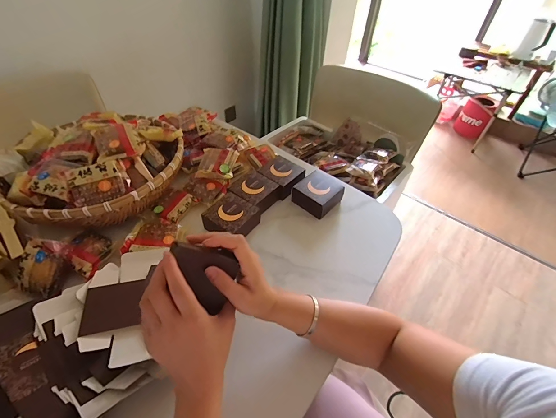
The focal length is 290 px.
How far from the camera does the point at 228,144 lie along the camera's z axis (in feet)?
2.385

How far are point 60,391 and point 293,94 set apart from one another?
1.367m

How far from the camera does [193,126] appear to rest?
75.4cm

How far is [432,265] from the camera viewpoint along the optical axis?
1.378 m

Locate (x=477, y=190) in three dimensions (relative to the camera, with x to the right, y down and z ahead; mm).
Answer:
(1235, -116, 1781)

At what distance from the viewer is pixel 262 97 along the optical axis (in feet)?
5.069

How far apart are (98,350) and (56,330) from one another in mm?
80

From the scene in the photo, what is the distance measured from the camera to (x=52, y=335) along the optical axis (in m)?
0.406

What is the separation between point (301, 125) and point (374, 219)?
57.1 centimetres

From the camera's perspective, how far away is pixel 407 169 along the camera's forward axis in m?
0.922

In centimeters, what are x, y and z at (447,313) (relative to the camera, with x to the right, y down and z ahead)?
(72.3, 44.3, 122.8)

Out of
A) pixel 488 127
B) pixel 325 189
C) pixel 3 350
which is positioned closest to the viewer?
pixel 3 350

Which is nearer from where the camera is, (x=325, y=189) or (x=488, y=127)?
(x=325, y=189)

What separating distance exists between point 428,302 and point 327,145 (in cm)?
84.0

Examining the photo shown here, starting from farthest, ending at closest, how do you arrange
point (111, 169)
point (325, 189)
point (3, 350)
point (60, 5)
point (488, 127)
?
point (488, 127) > point (60, 5) > point (325, 189) > point (111, 169) > point (3, 350)

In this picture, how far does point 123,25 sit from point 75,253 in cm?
123.5

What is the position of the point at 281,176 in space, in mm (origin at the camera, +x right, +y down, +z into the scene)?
(9, -75, 661)

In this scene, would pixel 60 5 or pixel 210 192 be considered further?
pixel 60 5

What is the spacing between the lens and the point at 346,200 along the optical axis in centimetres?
67.2

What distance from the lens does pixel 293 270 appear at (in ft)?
1.813

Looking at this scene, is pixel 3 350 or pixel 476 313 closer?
pixel 3 350

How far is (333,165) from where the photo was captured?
2.881ft

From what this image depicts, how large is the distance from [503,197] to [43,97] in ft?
7.792
